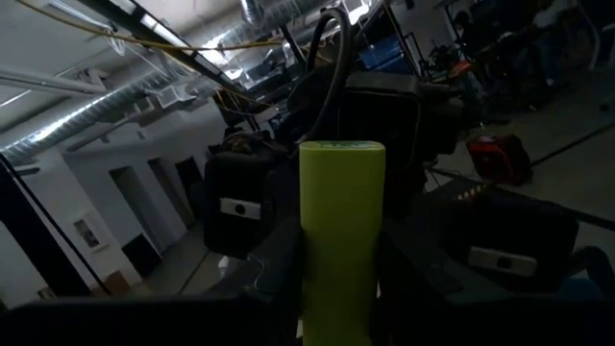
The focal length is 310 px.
Is the distance from the camera to point (138, 19) smaller than the distance from the camera to point (557, 155)?
Yes.

Point (138, 19) to point (199, 116), how far? Give it in cm. A rough figure will do.
About 390 cm.

How distant is point (145, 21) from point (44, 111)? Give it in cm. A rough figure will do.
About 283 cm.

How far from the camera would you say point (175, 164) is? Give it in cm. A rough figure will do.
About 587 cm.

What depth would a depth sensor at the camera report for point (38, 80)? Give it in cm. A rough figure will do.
About 296 cm.

What's the spatial distance between point (175, 164) and point (38, 80)? Give it in cm. A rough figure will do.
About 300 cm.

Where along the depth axis is point (145, 21), counting from the camera? Give it in cm. A rough figure will do.
About 214 cm.

What distance is point (199, 116) from the camera at? Give it in cm. A rough figure will do.
About 586 cm.

